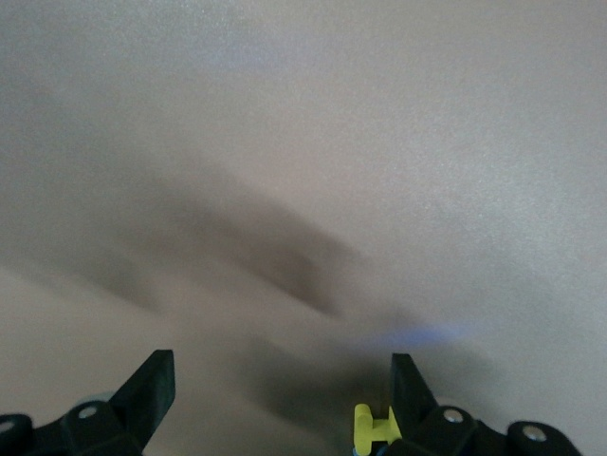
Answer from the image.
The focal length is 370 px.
How far does point (204, 115) lie from the point of view of this shot? A rough figure will do.
Estimated at 16 cm.

From the camera's point of view, how much farther is point (196, 313) than point (300, 66)? A rough figure will do.
It's 4 cm farther away.

Does point (109, 355) appear closer to the camera than point (552, 60) in this picture? (Y/N)
N

